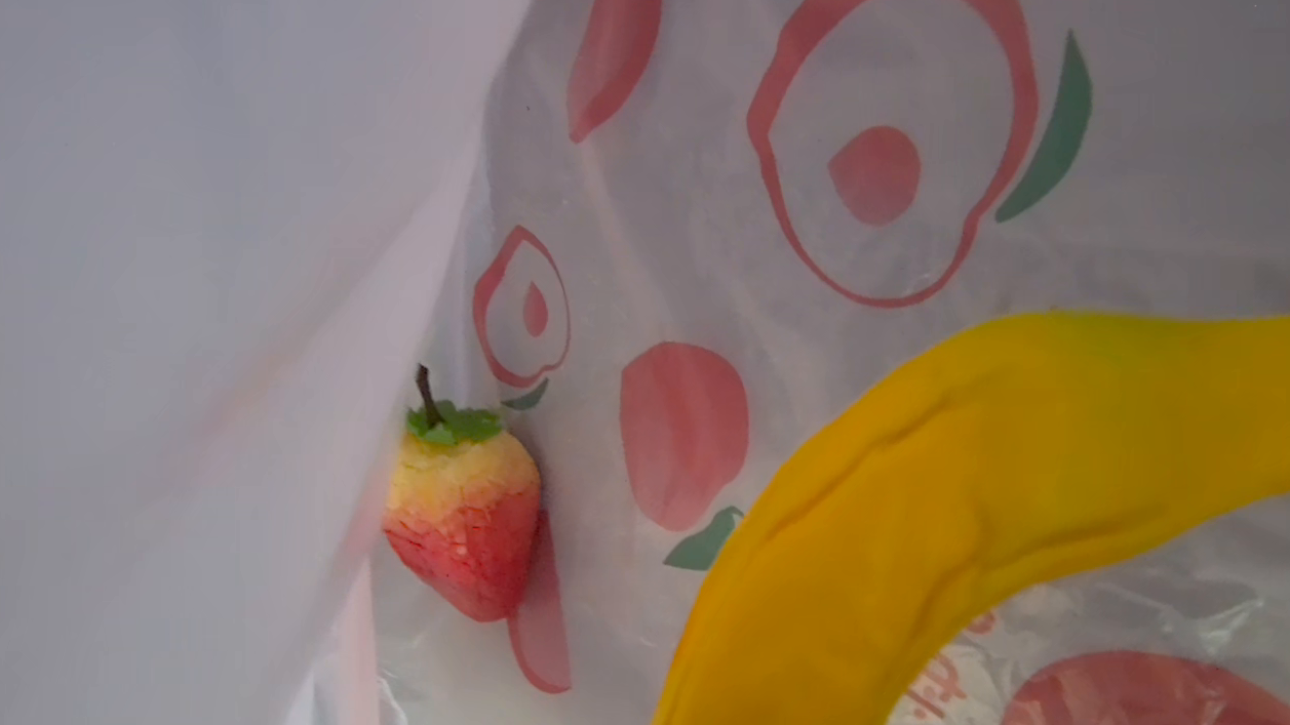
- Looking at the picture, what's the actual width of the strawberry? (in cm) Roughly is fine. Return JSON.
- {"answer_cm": 4}
